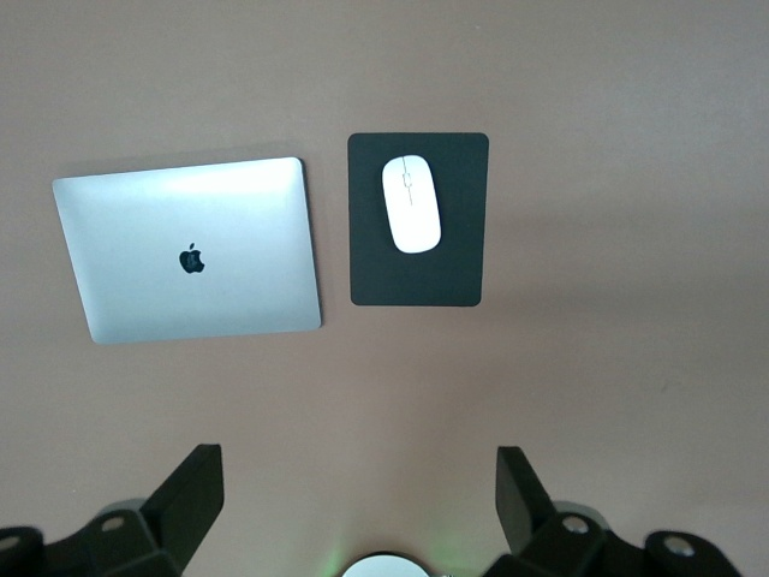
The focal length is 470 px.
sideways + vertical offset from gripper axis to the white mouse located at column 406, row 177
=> right 3 centimetres, up 16 centimetres
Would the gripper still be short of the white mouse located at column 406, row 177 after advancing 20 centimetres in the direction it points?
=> yes
